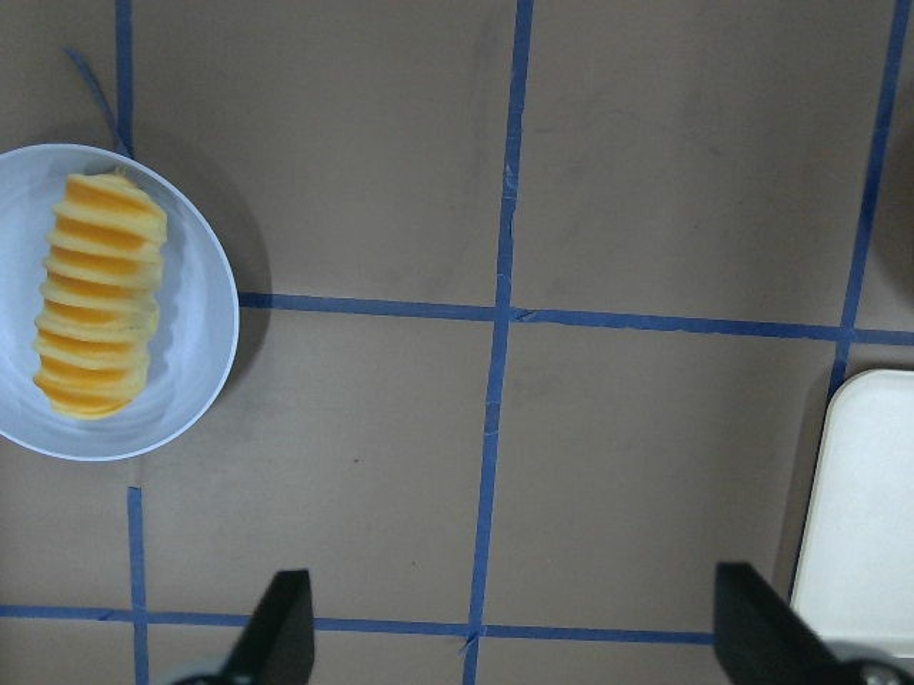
Where should a robot be, right or left of the plate at pixel (194, 341), to push it away from the side edge of the picture it's nearest? left
To move the plate at pixel (194, 341) closer to the middle of the picture, which way would it have to go, left or right? right
